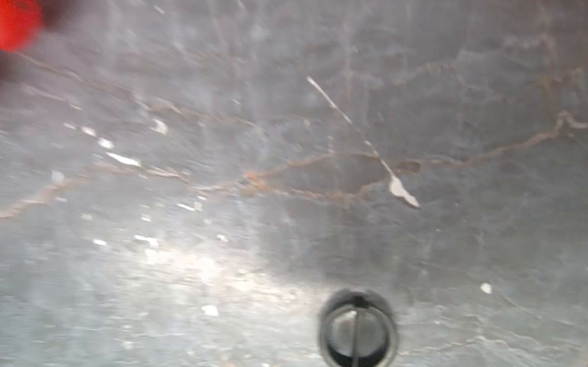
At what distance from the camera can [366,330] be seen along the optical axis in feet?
0.484

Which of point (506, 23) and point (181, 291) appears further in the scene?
point (181, 291)

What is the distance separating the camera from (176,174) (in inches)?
5.73

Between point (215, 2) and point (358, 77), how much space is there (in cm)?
6.4

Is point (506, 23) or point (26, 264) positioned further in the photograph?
point (26, 264)

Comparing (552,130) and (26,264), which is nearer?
(552,130)

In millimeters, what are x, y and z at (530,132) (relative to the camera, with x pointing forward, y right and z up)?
(134, 93, 18)

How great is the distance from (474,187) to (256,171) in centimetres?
9.2

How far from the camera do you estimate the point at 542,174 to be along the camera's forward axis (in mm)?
136

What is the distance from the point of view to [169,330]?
15.4cm

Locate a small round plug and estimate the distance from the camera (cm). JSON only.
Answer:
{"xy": [357, 331], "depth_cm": 14.8}

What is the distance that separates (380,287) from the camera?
0.145 meters

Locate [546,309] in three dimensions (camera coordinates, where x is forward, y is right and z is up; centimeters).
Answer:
(14.1, 11.0, -5.2)

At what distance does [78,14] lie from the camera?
141mm

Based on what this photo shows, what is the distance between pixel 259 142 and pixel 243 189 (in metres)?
0.021

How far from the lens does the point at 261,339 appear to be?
151 millimetres

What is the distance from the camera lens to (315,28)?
0.445 ft

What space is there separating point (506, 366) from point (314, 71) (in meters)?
0.151
